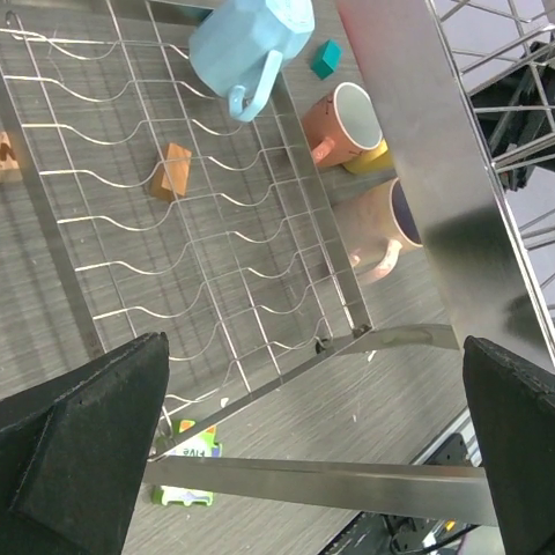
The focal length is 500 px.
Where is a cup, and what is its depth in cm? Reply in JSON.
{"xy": [338, 130], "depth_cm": 55.0}
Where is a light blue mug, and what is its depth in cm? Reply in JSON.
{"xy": [252, 35], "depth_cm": 44.1}
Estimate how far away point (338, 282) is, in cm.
60.4
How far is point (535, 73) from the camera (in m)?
0.397
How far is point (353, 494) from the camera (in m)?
0.230
